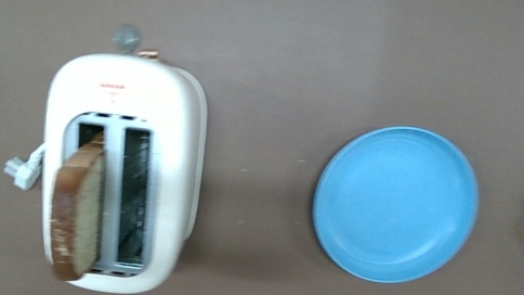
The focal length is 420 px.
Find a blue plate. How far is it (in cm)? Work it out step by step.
Position in the image: (395, 203)
Edges: (313, 204), (477, 204)
Size in the image = 477 - 313 = 164 px
Actual size ≈ 20.2 cm
Depth = focal length × actual size / size in the image = 420 × 20.2 / 164 = 51.7 cm
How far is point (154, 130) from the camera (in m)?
0.371
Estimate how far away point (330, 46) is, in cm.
49.9
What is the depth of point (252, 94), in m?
0.515
